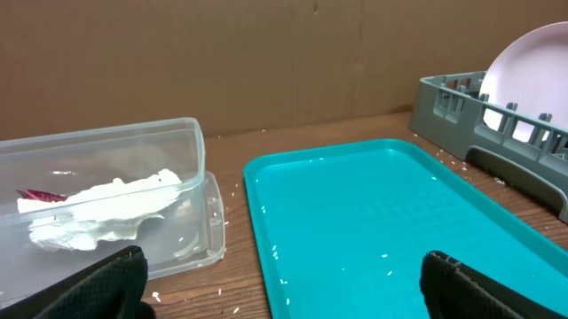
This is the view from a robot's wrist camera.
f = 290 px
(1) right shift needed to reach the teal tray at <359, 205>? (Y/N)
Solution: Y
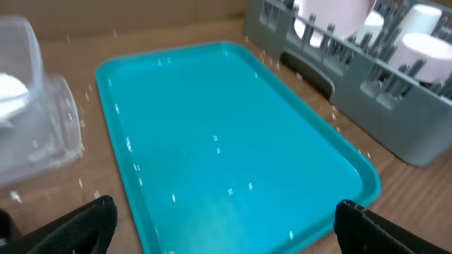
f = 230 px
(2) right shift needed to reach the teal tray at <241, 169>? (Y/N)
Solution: Y
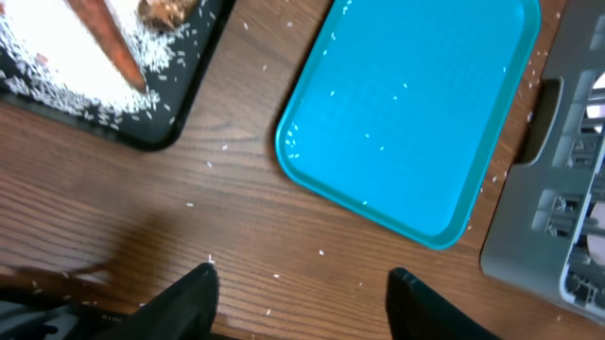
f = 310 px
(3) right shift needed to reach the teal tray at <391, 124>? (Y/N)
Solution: Y
